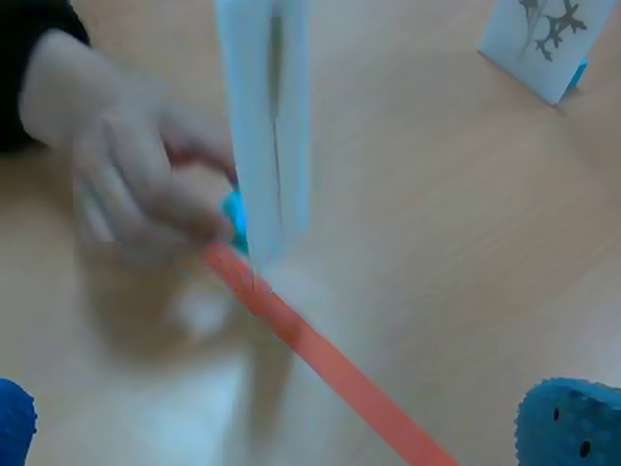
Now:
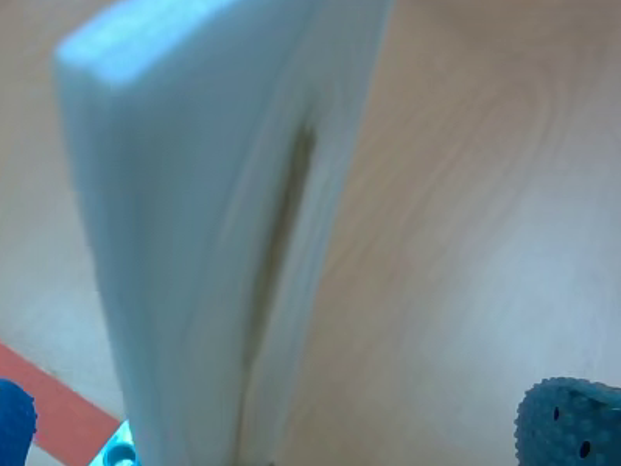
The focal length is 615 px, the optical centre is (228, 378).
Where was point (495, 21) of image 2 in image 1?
[608, 151]
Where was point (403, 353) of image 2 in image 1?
[478, 328]
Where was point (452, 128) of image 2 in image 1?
[552, 213]
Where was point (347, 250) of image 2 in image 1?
[462, 268]
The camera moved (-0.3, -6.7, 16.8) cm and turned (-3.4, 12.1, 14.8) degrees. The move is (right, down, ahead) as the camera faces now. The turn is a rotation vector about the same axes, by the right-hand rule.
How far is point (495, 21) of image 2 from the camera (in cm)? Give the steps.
Match in image 1: (608, 151)
Lens distortion: too large to triangulate
Estimated depth ≈ 28.0 cm
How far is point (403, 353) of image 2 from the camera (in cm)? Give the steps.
Match in image 1: (478, 328)
Lens distortion: small
Without the rotation = (478, 328) rotated by (3.4, -12.1, -14.8) degrees = (315, 252)
Parallax in y = 252 − 353 = -101 px
Pixels from centre = 252 − 378 = -126 px
Depth = (focal length × move down − pixels from centre × move ahead) ÷ parallax = (615 × (-6.7) − (-126) × 16.8) ÷ (-101) = (-4120.5 − (-2116.8)) ÷ (-101) = -2003.7 ÷ (-101) = 19.8 cm
